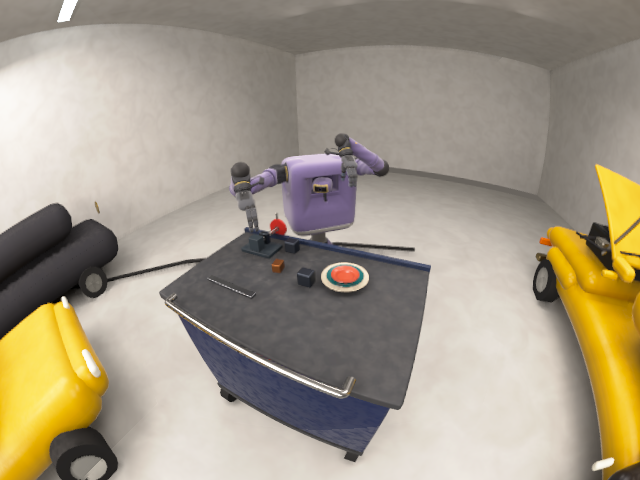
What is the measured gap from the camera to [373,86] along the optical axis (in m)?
6.739

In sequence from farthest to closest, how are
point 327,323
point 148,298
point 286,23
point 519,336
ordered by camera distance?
point 286,23 > point 148,298 > point 519,336 > point 327,323

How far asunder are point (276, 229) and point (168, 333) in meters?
1.597

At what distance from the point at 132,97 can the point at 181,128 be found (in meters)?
1.421

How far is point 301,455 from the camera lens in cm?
101.3

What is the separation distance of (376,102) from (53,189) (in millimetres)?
8737

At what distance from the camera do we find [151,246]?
3293 mm

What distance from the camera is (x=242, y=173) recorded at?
827 mm

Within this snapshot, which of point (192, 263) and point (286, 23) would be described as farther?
point (286, 23)

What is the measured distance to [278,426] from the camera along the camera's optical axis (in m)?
1.186

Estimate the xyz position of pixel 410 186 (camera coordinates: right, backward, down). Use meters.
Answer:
(2.275, -5.681, -1.345)

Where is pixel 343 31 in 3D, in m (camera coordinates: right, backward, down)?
(0.650, -4.907, -5.768)

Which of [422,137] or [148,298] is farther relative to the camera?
[422,137]

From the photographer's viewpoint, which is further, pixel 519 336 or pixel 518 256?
pixel 518 256

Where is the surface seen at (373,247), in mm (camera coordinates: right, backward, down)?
(685, -3040, 96)

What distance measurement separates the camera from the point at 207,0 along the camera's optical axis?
2482mm

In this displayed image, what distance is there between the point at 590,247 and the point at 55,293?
5.900 meters

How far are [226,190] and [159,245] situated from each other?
286.1 cm

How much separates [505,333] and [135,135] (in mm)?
6276

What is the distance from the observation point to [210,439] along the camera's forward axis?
3.429ft

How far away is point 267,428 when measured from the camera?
46.00 inches

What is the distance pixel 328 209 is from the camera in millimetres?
1427

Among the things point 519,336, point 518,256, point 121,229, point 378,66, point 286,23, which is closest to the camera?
point 519,336
